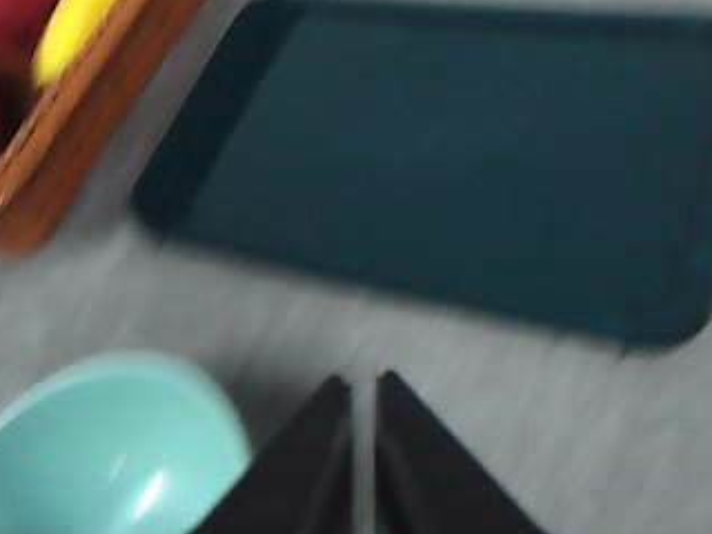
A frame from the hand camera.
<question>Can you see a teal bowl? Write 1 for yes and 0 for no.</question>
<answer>1</answer>
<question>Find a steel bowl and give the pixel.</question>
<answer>not in this picture</answer>
